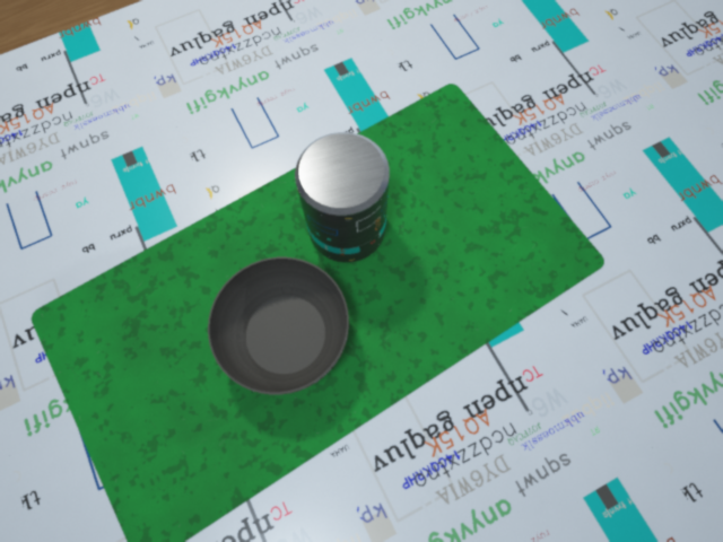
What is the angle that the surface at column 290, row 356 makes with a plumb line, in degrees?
90

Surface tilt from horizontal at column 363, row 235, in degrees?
90

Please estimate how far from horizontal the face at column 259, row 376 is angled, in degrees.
49

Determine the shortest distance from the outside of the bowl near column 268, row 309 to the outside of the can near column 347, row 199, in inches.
0.9

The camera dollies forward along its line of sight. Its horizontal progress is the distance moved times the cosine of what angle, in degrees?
70

